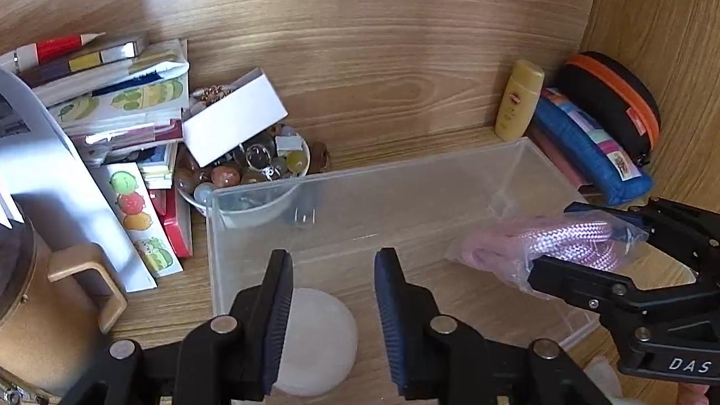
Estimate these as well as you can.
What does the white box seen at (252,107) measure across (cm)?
The white box seen at (252,107): about 3.2 centimeters.

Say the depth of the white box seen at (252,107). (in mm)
The depth is 220 millimeters.

